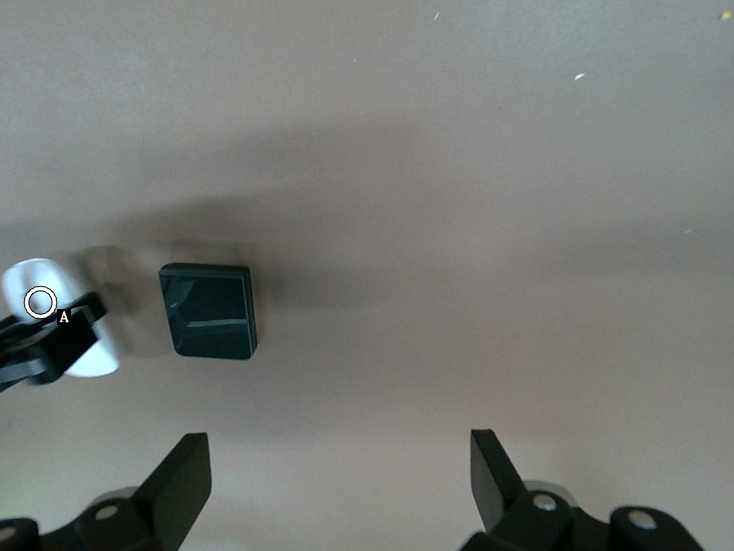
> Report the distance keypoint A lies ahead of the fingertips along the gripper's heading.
19.5 centimetres
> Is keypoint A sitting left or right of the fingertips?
Left
